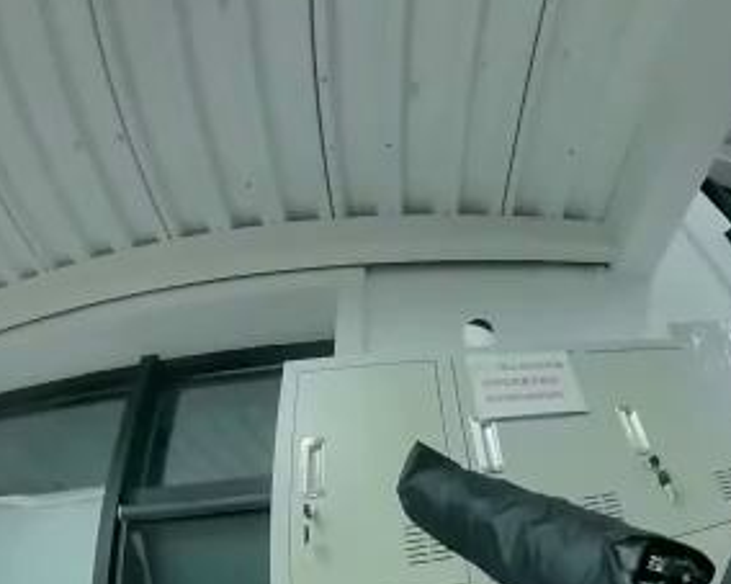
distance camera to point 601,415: 60 cm.
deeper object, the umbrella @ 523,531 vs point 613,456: Point 613,456.
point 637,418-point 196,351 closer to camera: Point 637,418.
